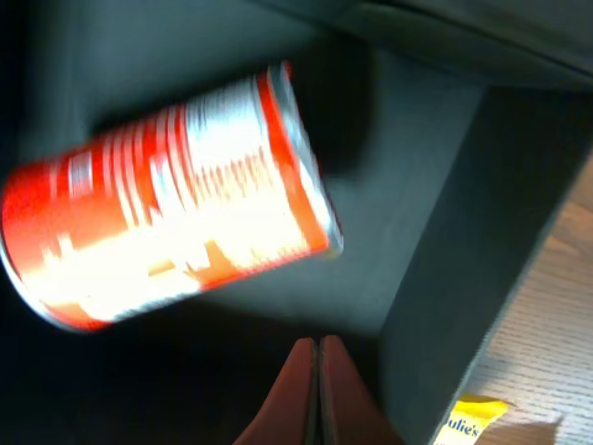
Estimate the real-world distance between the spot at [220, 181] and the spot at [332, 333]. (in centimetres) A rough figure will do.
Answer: Roughly 14 centimetres.
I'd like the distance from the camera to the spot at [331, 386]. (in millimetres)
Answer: 69 millimetres.
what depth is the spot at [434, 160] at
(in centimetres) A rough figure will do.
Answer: Around 19 centimetres.
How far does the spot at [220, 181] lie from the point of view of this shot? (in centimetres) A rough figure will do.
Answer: The depth is 12 centimetres.
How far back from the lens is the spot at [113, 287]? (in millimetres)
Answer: About 131 millimetres.
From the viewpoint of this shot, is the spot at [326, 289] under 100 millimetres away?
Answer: No
